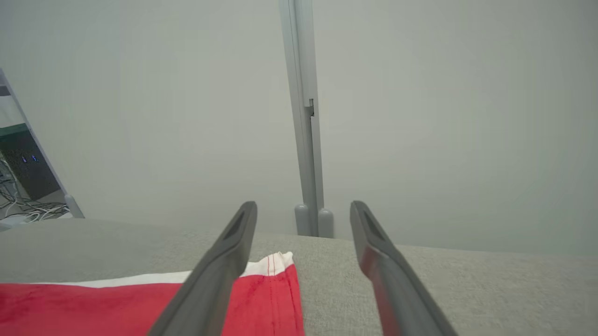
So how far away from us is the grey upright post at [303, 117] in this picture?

510 mm

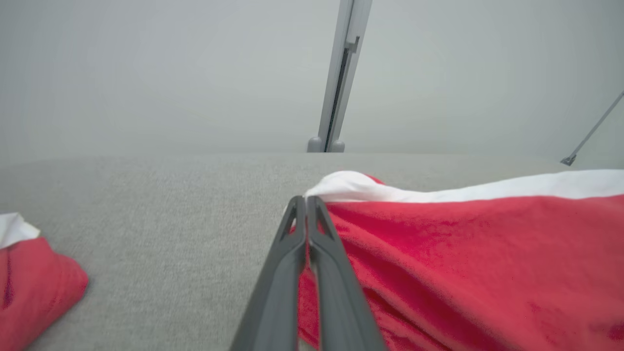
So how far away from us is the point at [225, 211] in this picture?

244 mm

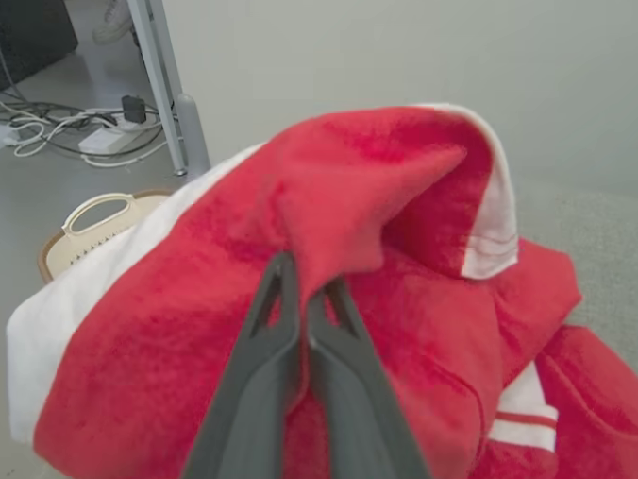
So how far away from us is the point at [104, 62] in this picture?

1631 mm

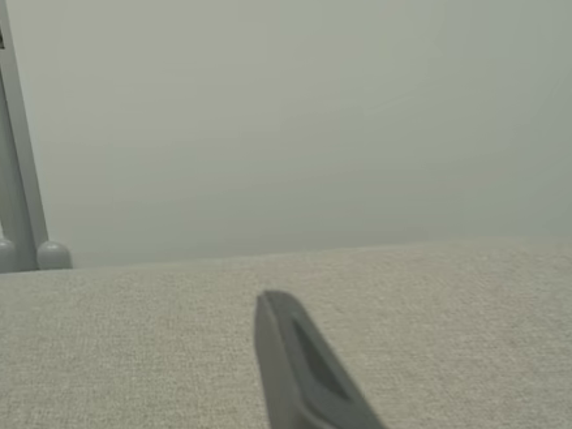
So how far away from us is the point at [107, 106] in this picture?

670 mm

